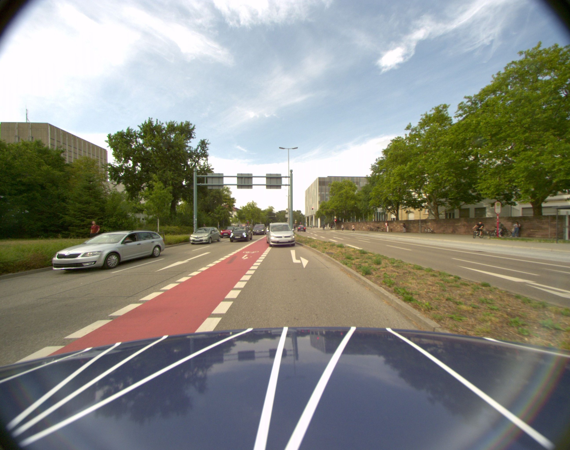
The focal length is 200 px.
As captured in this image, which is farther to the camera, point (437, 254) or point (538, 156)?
point (538, 156)

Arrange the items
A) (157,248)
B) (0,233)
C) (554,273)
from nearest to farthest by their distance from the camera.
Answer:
(554,273) < (157,248) < (0,233)

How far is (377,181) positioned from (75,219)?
41989 millimetres

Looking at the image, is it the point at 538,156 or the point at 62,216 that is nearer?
the point at 538,156

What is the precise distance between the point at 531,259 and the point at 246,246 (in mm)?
16550

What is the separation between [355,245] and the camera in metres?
15.9

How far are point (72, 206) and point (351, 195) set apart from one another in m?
54.8

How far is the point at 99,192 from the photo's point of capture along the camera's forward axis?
22.3m

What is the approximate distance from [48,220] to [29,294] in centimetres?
2333

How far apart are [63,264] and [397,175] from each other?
30154mm

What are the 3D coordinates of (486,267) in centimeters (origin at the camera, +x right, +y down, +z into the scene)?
(783, 157, 784)

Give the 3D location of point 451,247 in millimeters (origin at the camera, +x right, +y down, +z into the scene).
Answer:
(12743, 1592, 15414)

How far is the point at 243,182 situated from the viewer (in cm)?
2267

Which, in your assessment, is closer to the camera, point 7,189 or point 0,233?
point 7,189

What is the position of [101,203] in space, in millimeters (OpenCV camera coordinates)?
(-19915, -2537, 21638)

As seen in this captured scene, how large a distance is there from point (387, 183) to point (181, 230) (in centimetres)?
3258

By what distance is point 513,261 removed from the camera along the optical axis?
31.6ft

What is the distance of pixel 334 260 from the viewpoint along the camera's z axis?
839 cm

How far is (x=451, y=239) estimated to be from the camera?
20.6 m

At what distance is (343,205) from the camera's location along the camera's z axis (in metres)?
59.5

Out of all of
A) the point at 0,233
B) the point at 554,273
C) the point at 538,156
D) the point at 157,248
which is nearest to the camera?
the point at 554,273

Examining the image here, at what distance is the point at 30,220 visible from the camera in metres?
20.1

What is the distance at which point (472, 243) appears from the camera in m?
16.7
